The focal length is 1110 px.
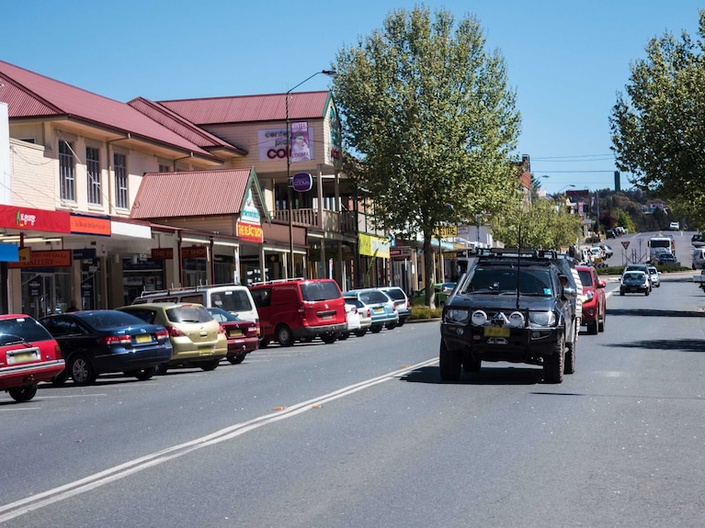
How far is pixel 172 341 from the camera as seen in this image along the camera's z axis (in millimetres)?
22571

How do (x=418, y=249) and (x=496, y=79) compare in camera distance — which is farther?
(x=418, y=249)

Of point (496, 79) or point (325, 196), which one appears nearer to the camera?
point (496, 79)

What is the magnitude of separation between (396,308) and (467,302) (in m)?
25.2

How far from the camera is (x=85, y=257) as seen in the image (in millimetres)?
33006

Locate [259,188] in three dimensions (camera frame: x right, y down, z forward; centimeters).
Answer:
(-346, -281, 4117)

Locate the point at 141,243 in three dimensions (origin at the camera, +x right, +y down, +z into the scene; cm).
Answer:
(-692, -66, 3612)

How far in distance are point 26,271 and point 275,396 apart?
18.9 meters

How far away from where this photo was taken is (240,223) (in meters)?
38.8

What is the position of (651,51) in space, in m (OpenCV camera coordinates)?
(11.54, -8.20, 42.90)

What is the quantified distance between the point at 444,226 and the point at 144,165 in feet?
55.4

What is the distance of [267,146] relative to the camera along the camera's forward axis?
51.3m

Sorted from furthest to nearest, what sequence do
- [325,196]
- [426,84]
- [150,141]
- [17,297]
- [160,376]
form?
1. [325,196]
2. [426,84]
3. [150,141]
4. [17,297]
5. [160,376]

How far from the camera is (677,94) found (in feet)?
134

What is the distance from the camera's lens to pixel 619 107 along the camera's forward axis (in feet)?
145

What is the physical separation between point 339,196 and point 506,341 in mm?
42759

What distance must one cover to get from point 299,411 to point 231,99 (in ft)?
137

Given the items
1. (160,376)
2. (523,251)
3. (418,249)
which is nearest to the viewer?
(523,251)

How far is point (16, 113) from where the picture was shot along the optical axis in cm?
3391

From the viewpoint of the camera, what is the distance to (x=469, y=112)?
50.8 metres

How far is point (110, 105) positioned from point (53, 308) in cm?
1125

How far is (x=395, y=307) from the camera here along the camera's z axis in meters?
42.3

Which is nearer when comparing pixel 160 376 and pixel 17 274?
pixel 160 376
